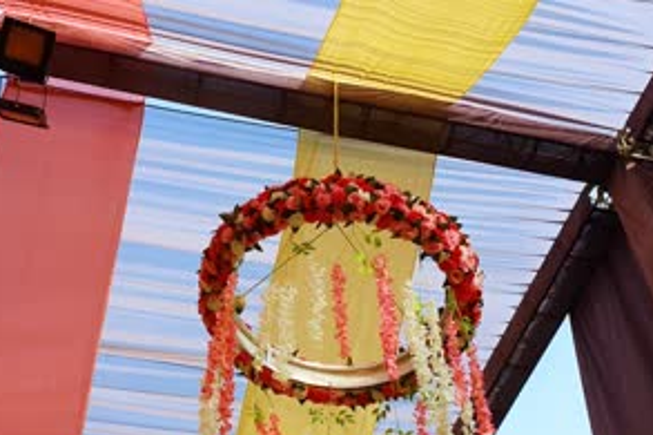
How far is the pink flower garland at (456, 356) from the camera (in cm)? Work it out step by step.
Edge pixels: (445, 308), (463, 404)
True size: about 29.2 cm
Size in the image = sqrt((463 - 445)^2 + (404 - 308)^2) = 98 px
Focal length: about 1050 px
Depth = focal length * true size / size in the image = 1050 * 29.2 / 98 = 312.9 cm
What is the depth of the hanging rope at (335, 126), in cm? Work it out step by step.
Edge pixels: (335, 81), (336, 172)
True size: about 28.7 cm
Size in the image = sqrt((336 - 335)^2 + (172 - 81)^2) = 91 px
Depth = focal length * true size / size in the image = 1050 * 28.7 / 91 = 331.2 cm
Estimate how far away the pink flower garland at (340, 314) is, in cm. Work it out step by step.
Edge pixels: (337, 264), (343, 361)
True size: about 29.3 cm
Size in the image = sqrt((343 - 337)^2 + (361 - 264)^2) = 97 px
Depth = focal length * true size / size in the image = 1050 * 29.3 / 97 = 317.2 cm
